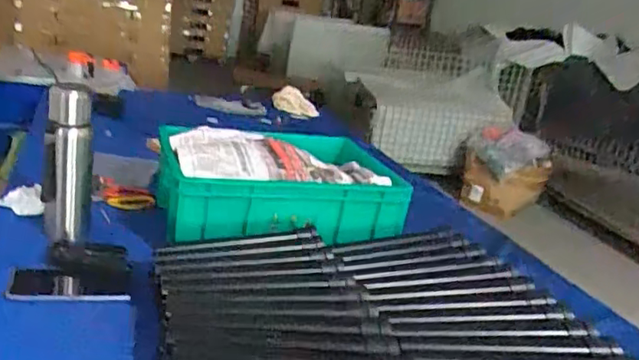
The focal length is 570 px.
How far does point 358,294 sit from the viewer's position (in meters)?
0.72

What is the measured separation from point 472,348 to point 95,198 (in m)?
0.70

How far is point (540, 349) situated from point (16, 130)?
1.63 m

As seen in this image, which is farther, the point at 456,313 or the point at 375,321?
the point at 456,313

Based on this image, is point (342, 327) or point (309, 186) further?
point (309, 186)

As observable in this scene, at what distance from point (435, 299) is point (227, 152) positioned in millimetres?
398

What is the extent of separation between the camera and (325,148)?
120.9 centimetres

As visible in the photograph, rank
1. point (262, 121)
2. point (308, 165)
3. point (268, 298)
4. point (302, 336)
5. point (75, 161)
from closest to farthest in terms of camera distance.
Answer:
point (302, 336), point (268, 298), point (75, 161), point (308, 165), point (262, 121)

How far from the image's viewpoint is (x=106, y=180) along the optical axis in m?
1.07

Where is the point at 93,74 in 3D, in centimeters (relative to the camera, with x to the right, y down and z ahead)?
(-78.6, -36.6, 191.8)

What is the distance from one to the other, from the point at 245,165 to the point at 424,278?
33.9 cm

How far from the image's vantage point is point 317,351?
60.0 centimetres

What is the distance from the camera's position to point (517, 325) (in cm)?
72.6

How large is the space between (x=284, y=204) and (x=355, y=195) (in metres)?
0.11

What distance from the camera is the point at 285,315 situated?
0.66 meters

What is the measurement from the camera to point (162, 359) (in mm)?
602

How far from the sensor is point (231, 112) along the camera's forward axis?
1811mm

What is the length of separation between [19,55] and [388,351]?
1750mm

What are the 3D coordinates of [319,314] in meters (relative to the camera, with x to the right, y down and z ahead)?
(-0.002, 0.156, 0.666)

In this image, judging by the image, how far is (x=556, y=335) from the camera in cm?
70.6

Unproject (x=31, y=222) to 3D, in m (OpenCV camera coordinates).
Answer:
(-0.481, 0.071, 0.907)

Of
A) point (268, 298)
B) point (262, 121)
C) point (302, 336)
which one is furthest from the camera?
point (262, 121)
